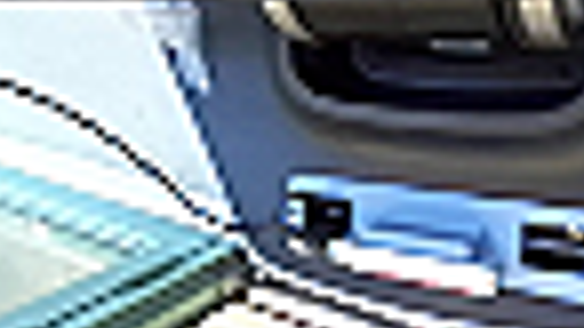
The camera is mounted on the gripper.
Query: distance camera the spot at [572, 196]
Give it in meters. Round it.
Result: around 0.40 m
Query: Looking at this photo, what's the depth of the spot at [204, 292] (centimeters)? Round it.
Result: around 95 cm
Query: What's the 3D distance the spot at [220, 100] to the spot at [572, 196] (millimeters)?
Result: around 267 mm
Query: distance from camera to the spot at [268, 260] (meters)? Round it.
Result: around 0.55 m
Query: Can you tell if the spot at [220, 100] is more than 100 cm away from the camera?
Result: no
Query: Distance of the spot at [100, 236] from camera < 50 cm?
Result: no
